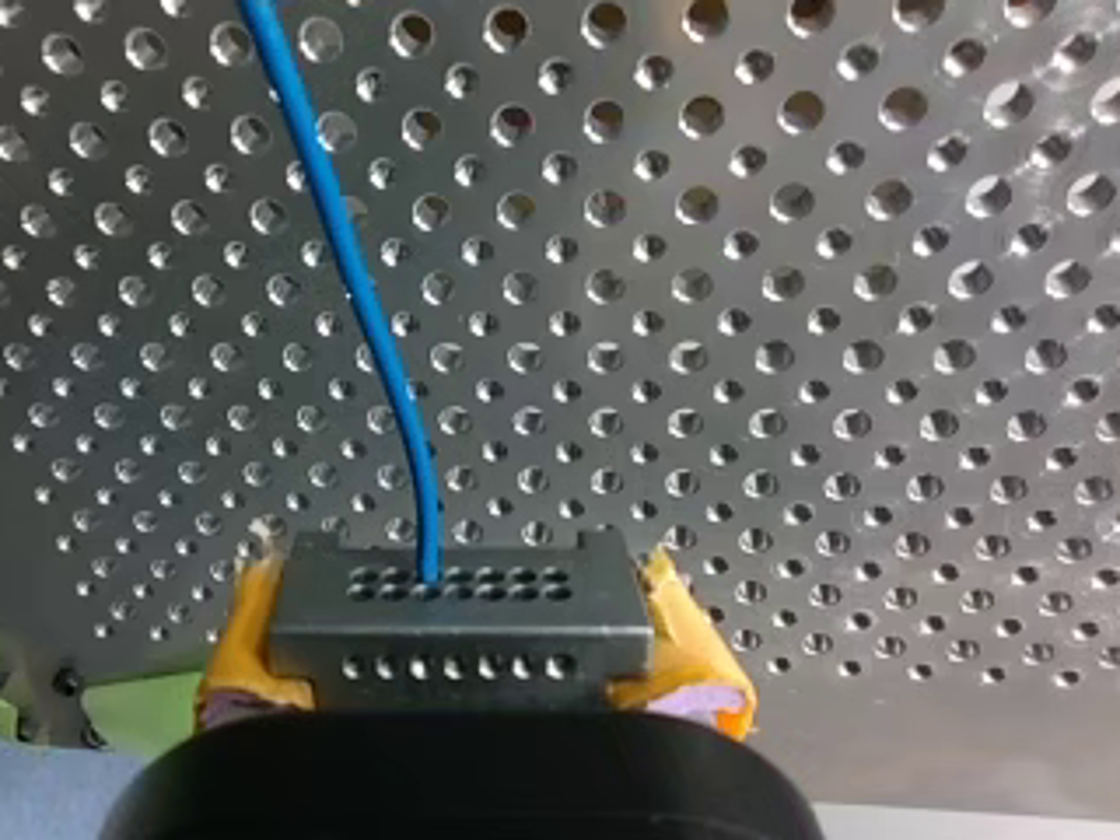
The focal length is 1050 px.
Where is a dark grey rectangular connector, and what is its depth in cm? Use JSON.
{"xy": [512, 638], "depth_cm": 11.2}
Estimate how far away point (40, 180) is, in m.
0.258
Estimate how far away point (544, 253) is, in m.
0.249
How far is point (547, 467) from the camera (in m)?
0.288
